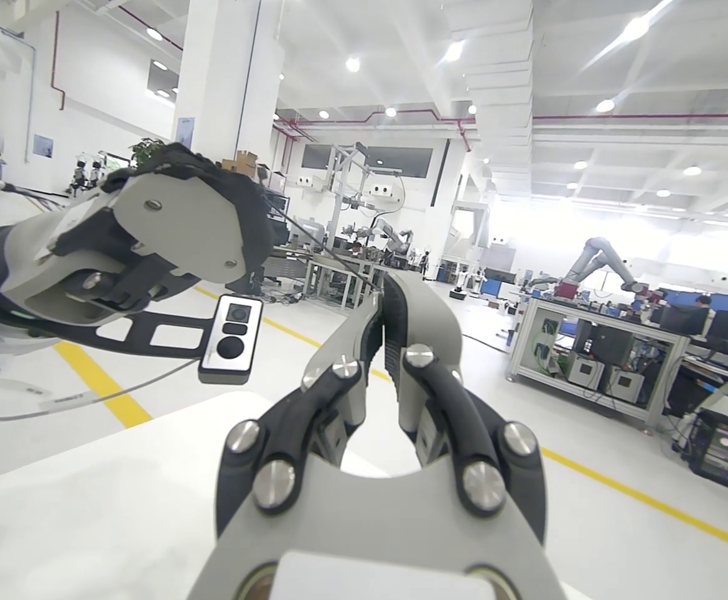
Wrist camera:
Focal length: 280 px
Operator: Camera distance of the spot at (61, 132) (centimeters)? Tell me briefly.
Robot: The spot at (61, 132) sits 536.9cm from the camera.
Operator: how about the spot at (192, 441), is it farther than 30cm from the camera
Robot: yes
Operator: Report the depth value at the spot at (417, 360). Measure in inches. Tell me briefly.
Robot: The camera is separated from the spot at (417, 360) by 3.3in.
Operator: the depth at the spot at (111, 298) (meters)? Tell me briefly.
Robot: From where the picture was taken, the spot at (111, 298) is about 0.127m away.
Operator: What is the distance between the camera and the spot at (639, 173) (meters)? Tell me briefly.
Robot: Measured from the camera, the spot at (639, 173) is 4.898m away.
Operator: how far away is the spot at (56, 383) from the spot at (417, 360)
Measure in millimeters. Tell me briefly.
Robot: The estimated distance from the spot at (56, 383) to the spot at (417, 360) is 2244mm.
